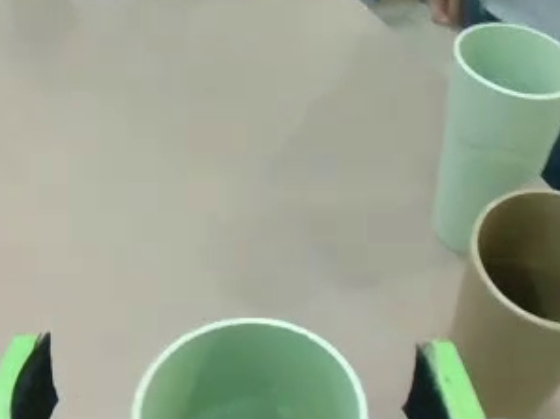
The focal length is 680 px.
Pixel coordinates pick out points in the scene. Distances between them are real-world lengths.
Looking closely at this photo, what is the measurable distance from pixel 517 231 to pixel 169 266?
0.860 ft

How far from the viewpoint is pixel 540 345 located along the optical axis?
11.25 inches

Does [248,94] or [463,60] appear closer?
[463,60]

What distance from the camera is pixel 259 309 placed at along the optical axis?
1.560 ft

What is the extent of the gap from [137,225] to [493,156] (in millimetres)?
278

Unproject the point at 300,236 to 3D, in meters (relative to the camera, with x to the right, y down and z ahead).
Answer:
(0.016, 0.021, 0.524)

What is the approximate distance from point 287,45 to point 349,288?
32.5 cm

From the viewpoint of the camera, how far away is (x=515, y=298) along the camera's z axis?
381 millimetres

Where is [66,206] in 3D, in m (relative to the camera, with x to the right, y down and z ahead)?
(-0.177, -0.001, 0.539)

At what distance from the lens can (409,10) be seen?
2.639 metres

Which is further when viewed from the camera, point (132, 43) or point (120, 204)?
point (132, 43)

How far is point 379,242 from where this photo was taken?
52.3cm

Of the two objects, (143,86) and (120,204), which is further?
(143,86)

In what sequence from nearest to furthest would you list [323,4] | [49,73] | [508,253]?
[508,253] < [49,73] < [323,4]

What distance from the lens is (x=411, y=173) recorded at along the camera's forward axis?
57.7cm

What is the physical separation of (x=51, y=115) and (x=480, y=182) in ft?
1.337

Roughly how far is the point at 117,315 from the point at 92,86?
28.8 centimetres

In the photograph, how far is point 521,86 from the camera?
46.2 centimetres

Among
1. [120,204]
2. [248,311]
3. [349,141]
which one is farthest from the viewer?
[349,141]

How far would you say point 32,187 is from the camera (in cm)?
55.4

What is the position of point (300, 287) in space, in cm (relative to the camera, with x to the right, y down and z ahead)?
(1.6, 5.7, 49.1)

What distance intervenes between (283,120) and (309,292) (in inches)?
7.84

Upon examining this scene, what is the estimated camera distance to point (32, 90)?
0.649 m
